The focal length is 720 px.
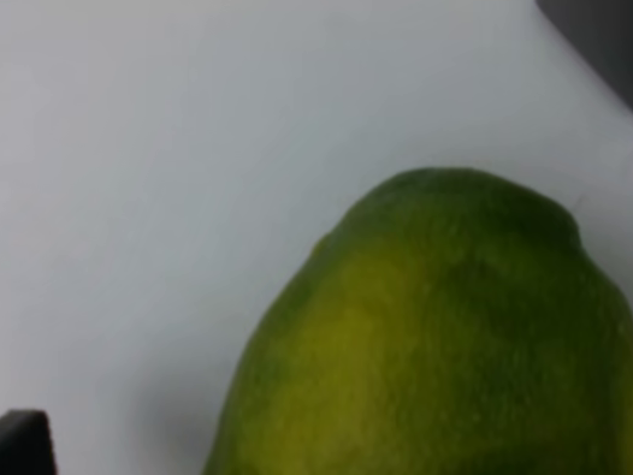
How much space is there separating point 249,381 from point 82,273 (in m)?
0.072

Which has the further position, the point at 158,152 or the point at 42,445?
the point at 158,152

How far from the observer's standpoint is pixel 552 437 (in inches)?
3.26

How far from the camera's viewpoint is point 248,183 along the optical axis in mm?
152

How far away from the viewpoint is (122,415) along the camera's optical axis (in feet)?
0.501

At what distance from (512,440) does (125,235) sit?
0.099 meters

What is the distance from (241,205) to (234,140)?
0.014 m

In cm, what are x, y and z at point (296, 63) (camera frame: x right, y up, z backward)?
(-0.4, 3.6, -15.3)

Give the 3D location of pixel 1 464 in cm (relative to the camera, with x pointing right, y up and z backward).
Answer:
(-4.4, -3.2, -10.1)

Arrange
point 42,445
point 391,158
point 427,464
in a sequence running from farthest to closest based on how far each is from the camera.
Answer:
point 391,158, point 42,445, point 427,464

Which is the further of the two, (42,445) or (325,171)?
(325,171)

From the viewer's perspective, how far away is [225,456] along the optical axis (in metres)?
0.095

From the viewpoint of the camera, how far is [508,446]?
8.1cm

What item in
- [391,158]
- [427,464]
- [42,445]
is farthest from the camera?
[391,158]

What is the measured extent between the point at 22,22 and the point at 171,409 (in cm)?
8.9

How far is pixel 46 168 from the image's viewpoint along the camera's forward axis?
6.15 inches

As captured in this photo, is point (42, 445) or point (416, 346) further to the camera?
point (42, 445)

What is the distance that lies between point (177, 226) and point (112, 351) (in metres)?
0.030

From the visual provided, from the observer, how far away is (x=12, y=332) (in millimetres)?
155

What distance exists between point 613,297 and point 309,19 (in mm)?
88

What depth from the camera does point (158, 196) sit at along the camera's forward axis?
0.505 feet

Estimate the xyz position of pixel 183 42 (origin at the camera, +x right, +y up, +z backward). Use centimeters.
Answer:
(-2.8, 4.1, -15.5)

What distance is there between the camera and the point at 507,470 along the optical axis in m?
0.081
